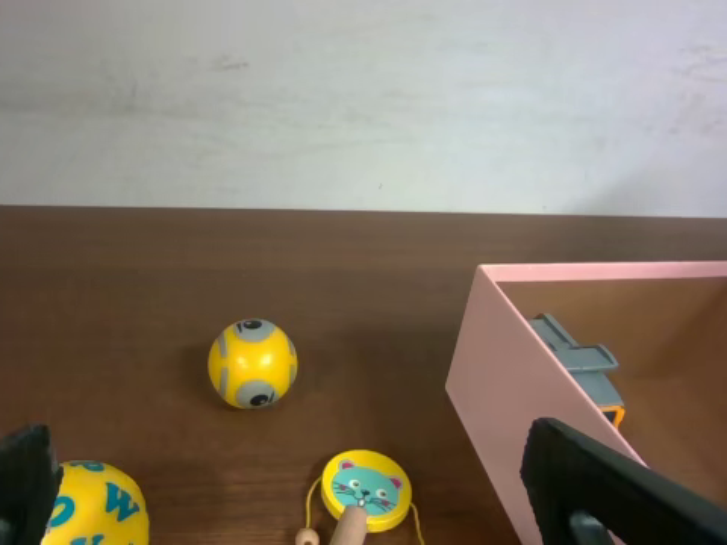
Someone sees this photo directly on a screen. Which half, right or left, should they look at to find the lettered ball near (97, 507)?
Left

Someone meant to say 'the left one' of the drum near (365, 488) and the lettered ball near (97, 507), as the camera sees them, but said 'the right one' by mistake. Which did they intend, the drum near (365, 488) or the lettered ball near (97, 507)?
The lettered ball

